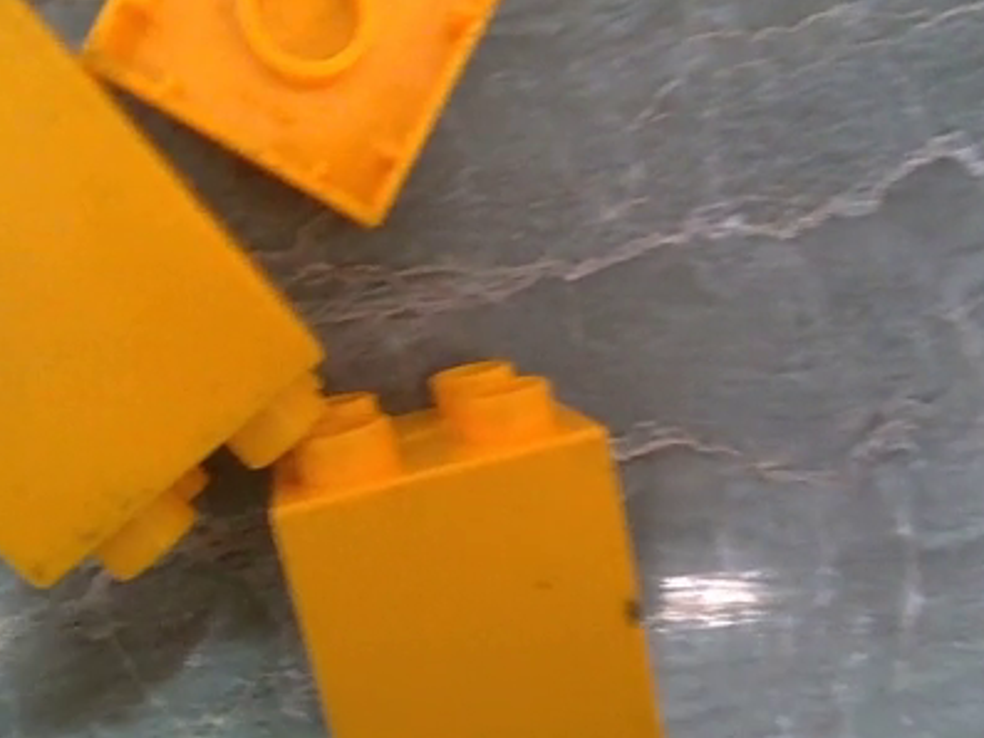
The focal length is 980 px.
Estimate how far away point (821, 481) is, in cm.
13.3
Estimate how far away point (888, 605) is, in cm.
13.9
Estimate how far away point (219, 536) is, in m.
0.115
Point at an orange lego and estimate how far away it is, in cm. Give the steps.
Location: (449, 536)
Endpoints: (311, 647), (632, 559)
Span in pixels = sqrt((632 - 311)^2 + (647 - 559)^2) = 333 px
Real span ≈ 3.1 cm
Depth = focal length * real span / span in pixels = 980 * 3.1 / 333 = 9.1 cm
